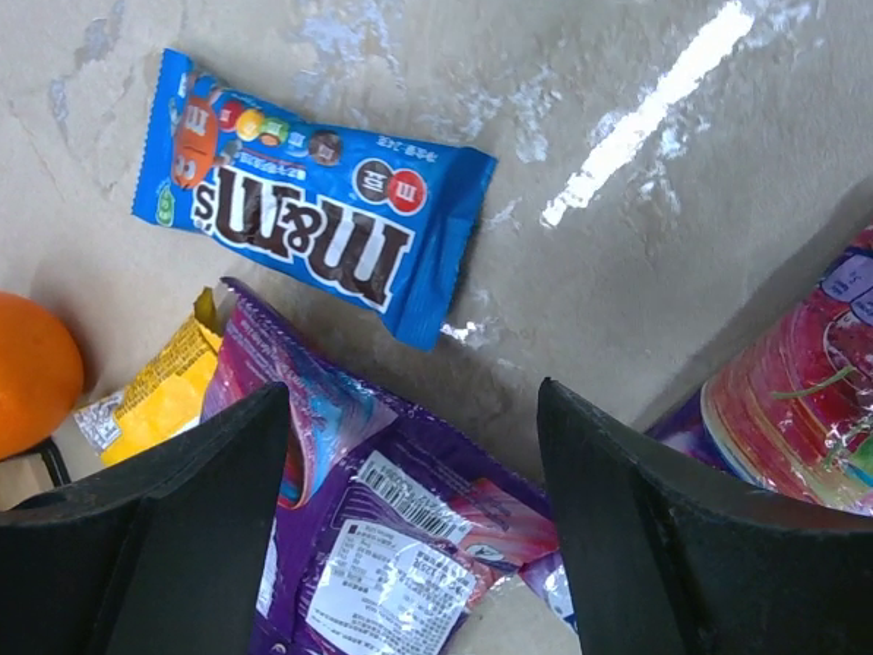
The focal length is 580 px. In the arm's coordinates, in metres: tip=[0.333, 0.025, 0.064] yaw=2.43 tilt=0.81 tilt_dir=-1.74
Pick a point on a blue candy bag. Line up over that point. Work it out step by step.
Blue candy bag: pixel (361, 214)
Spot straight below the gripper: (485, 351)
Gap right in the image ≈ -0.035 m
Gap up in the image ≈ 0.045 m
Image right, in the arm's axes = (cos(yaw), sin(yaw)) = (cos(2.43), sin(2.43)) = (-0.757, 0.653)
Image up, in the arm's axes = (-sin(yaw), cos(yaw)) = (-0.653, -0.757)
Move = gap right × image right + gap up × image up = -0.035 × (-0.757, 0.653) + 0.045 × (-0.653, -0.757) = (-0.003, -0.057) m
Goal = tip + move = (0.333, 0.025) + (-0.003, -0.057) = (0.330, -0.032) m
Length of the move = √((-0.003)² + (-0.057)²) = 0.057 m
Lined up already (within 0.02 m)? 0.057 ≥ 0.02, so no
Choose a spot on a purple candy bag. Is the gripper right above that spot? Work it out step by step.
Purple candy bag: pixel (399, 522)
Spot straight below the gripper: (485, 351)
Gap right in the image ≈ -0.016 m
Gap up in the image ≈ -0.051 m
Image right, in the arm's axes = (cos(yaw), sin(yaw)) = (cos(2.43), sin(2.43)) = (-0.757, 0.653)
Image up, in the arm's axes = (-sin(yaw), cos(yaw)) = (-0.653, -0.757)
Move = gap right × image right + gap up × image up = -0.016 × (-0.757, 0.653) + (-0.051) × (-0.653, -0.757) = (0.045, 0.028) m
Goal = tip + move = (0.333, 0.025) + (0.045, 0.028) = (0.378, 0.053) m
Length of the move = √(0.045² + 0.028²) = 0.053 m
Lined up (within 0.02 m)? 0.053 ≥ 0.02, so no
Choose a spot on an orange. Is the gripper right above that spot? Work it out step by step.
Orange: pixel (10, 367)
Spot straight below the gripper: (485, 351)
Gap right in the image ≈ -0.192 m
Gap up in the image ≈ -0.019 m
Image right, in the arm's axes = (cos(yaw), sin(yaw)) = (cos(2.43), sin(2.43)) = (-0.757, 0.653)
Image up, in the arm's axes = (-sin(yaw), cos(yaw)) = (-0.653, -0.757)
Move = gap right × image right + gap up × image up = -0.192 × (-0.757, 0.653) + (-0.019) × (-0.653, -0.757) = (0.158, -0.111) m
Goal = tip + move = (0.333, 0.025) + (0.158, -0.111) = (0.491, -0.086) m
Length of the move = √(0.158² + (-0.111)²) = 0.193 m
Lined up (within 0.02 m)? 0.193 ≥ 0.02, so no
